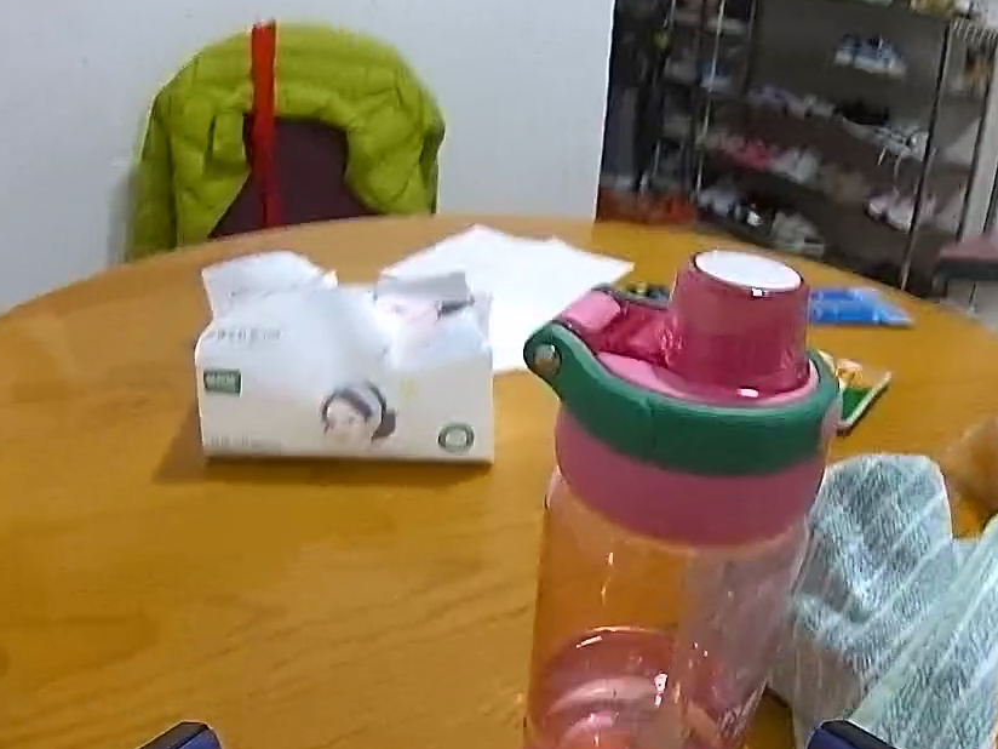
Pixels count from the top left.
Query: If this photo were rotated 360 degrees, which side would the white tissue pack at x=308, y=364 be on, right or left?
Result: left
Query: With scissors working down from the picture's top, which of the green jacket at x=342, y=79 or the white tissue pack at x=308, y=364 do they reach first?
Result: the green jacket
Query: Gust hitting the white tissue pack at x=308, y=364 on its centre-facing side: would it move right or left in the photo?
Result: left
